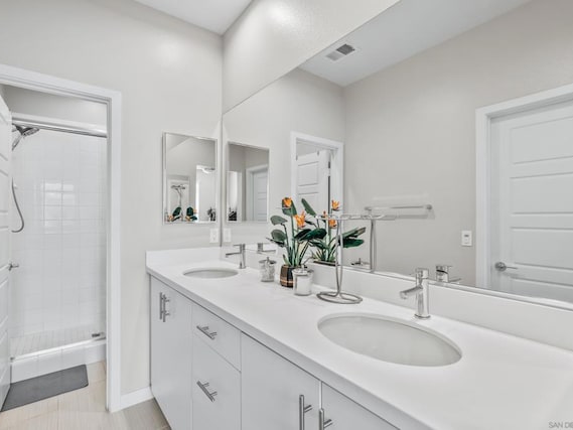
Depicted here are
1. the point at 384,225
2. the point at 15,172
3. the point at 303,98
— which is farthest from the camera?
the point at 15,172

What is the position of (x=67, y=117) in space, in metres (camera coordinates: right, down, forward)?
(-1.90, -0.85, 2.59)

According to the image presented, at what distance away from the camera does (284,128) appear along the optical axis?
68.5 inches

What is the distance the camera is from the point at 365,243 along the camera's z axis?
1.26m

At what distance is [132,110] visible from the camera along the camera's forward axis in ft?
6.27

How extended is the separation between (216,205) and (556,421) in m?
2.09

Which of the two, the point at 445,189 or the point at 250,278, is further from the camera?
the point at 250,278

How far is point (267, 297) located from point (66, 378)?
1974 mm

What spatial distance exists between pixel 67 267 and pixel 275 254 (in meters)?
2.30

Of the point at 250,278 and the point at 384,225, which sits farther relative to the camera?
the point at 250,278

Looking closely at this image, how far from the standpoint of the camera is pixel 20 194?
2.65m

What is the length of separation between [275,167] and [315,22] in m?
0.77

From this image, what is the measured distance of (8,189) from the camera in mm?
2020

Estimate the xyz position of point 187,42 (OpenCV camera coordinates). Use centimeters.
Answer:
(-71, -123, 214)

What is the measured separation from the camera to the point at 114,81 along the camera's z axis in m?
1.85

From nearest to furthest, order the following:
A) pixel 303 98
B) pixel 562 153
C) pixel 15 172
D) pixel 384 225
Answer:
pixel 562 153 → pixel 384 225 → pixel 303 98 → pixel 15 172

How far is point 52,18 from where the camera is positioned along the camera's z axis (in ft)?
5.41

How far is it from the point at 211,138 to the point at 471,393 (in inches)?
83.8

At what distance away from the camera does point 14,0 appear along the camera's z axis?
1.55 meters

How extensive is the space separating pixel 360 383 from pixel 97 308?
3.17 metres

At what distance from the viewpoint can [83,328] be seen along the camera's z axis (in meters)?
2.85

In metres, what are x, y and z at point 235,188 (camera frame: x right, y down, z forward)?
(-0.38, -0.19, 2.20)

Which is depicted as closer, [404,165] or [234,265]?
[404,165]
